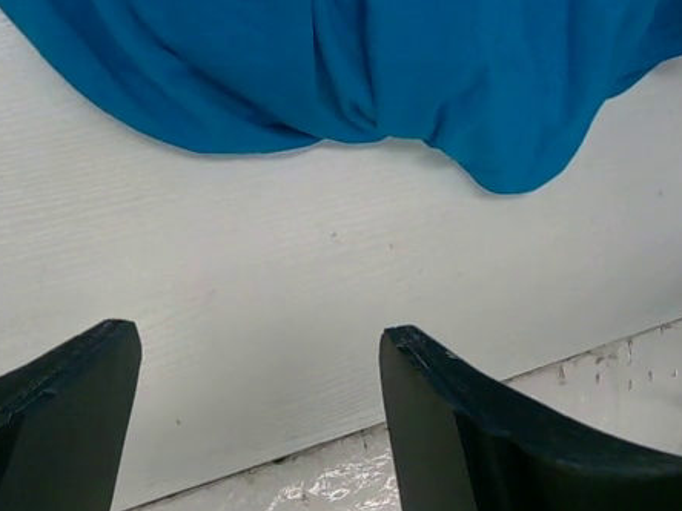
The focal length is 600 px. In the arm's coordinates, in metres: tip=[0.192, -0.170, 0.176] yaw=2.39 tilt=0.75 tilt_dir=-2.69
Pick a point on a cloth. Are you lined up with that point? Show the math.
Cloth: pixel (472, 22)
Going straight down, the gripper lands at: (165, 240)
Gap right in the picture ≈ 0.123 m
Gap up in the picture ≈ 0.098 m
Picture right, in the arm's axes = (cos(yaw), sin(yaw)) = (cos(2.39), sin(2.39)) = (-0.731, 0.683)
Picture up, in the arm's axes = (-sin(yaw), cos(yaw)) = (-0.683, -0.731)
Move = gap right · picture right + gap up · picture up = 0.123 · (-0.731, 0.683) + 0.098 · (-0.683, -0.731) = (-0.157, 0.012) m
Goal = tip + move = (0.192, -0.170) + (-0.157, 0.012) = (0.035, -0.158) m
Distance to move = √((-0.157)² + 0.012²) = 0.157 m
Lined up (within 0.02 m)? 0.157 ≥ 0.02, so no
